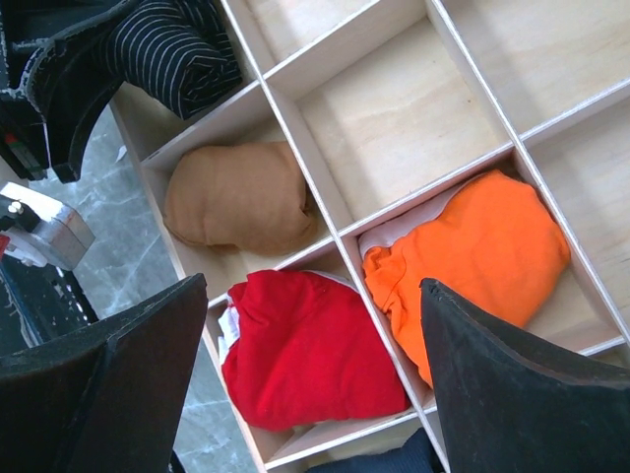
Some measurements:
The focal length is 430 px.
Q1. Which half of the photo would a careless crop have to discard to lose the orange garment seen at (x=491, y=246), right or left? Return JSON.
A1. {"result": "right"}

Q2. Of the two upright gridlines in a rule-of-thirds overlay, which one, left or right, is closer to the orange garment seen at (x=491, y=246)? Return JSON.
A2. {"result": "right"}

